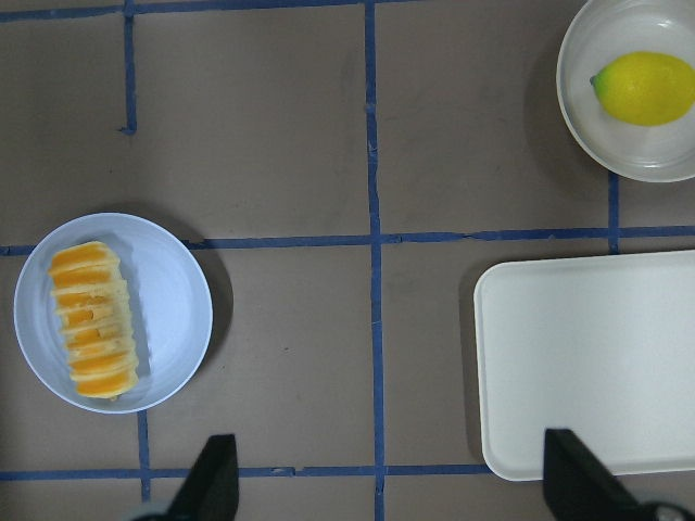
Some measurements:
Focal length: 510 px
- From the camera, how far is the surface at <320, 104>? Give it in mm. A rough figure will do. Number only.
= 506
- The surface at <320, 104> to the surface at <5, 257>, how far? Give it in mm. A rough figure will do. Number only.
= 366
- Does the gap between the lens and the surface at <178, 306> exceed 1000 mm?
= No
- depth of the surface at <632, 34>
Give it in mm. A rough figure will do. Number only.
= 488
- distance camera the surface at <206, 90>
Give it in mm. A rough figure will do. Number only.
= 510
